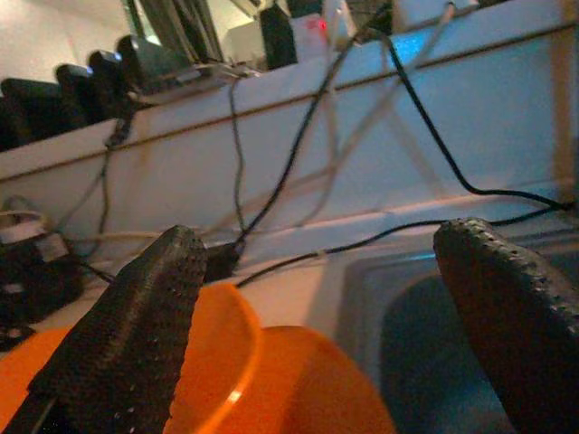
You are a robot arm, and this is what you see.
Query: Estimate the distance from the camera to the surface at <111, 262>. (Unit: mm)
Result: Roughly 570 millimeters.
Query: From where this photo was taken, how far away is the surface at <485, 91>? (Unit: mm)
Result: The camera is 396 millimeters from the surface at <485, 91>.
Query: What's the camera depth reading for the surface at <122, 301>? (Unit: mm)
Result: That's 68 millimeters.
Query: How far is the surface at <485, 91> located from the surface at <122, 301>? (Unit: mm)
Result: Looks like 440 millimeters.
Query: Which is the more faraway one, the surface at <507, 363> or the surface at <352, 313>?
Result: The surface at <352, 313> is more distant.
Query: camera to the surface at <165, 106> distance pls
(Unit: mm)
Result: The depth is 461 millimeters.
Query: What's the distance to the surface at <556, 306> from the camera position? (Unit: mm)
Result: It's about 60 millimeters away.
